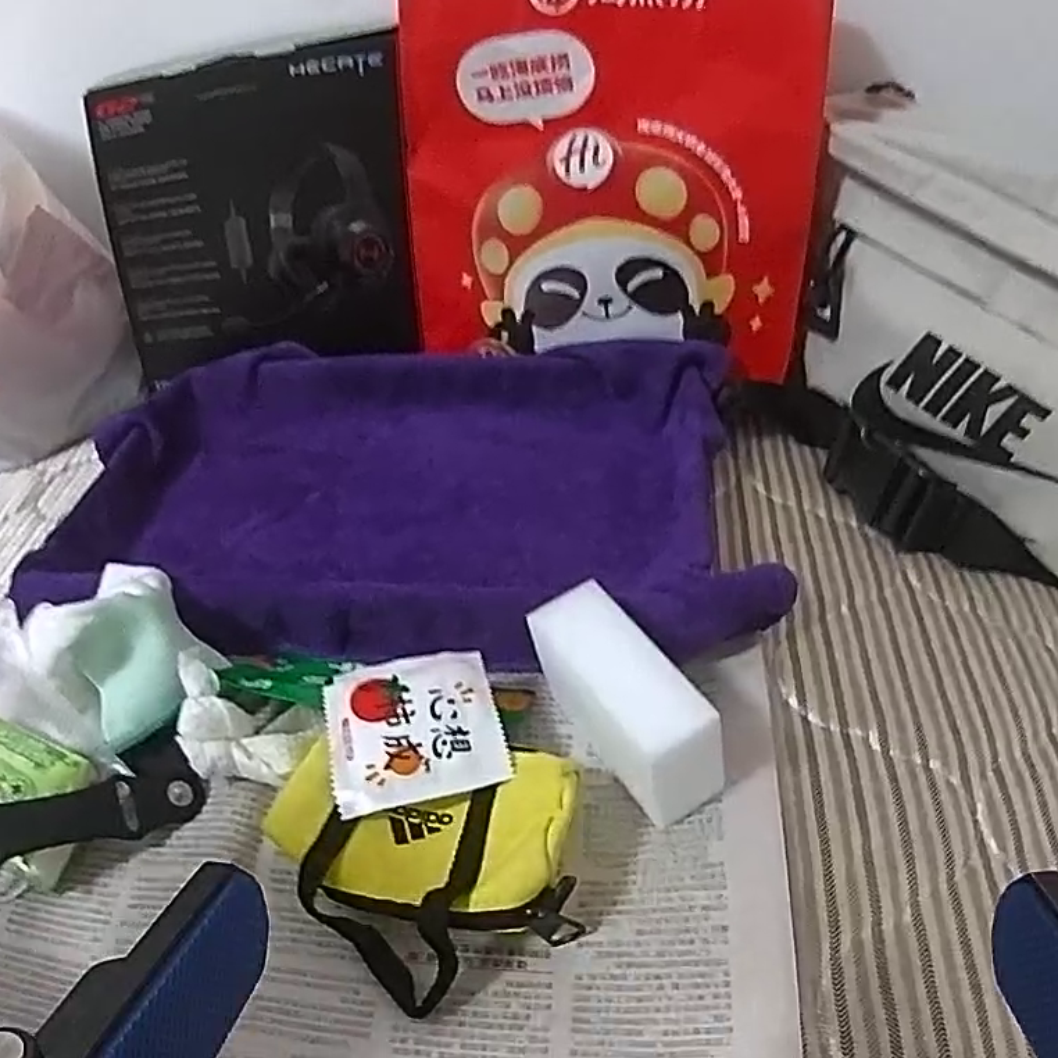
The purple towel at (371, 507) and the small printed packet at (417, 726) differ in depth, and the closer of them is the small printed packet.
A gripper closing on the small printed packet at (417, 726) needs an opening of about 2.5 in.
From the lens, the yellow pouch is about 10.6 in away.
